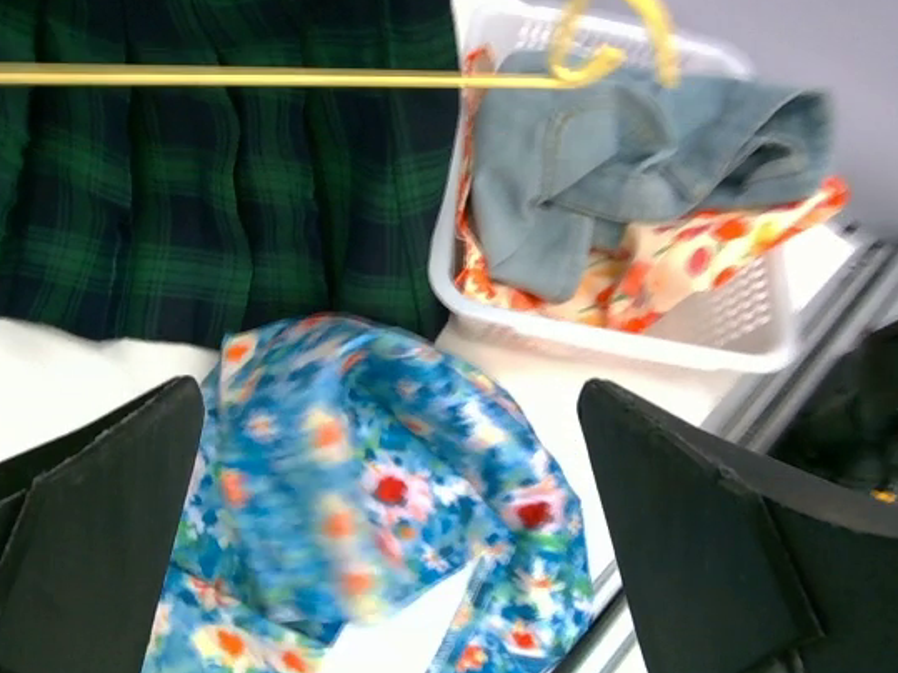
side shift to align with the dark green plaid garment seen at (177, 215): 17.3 cm left
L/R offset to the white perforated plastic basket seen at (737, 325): 25.1 cm right
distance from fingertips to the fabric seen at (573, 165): 38.1 cm
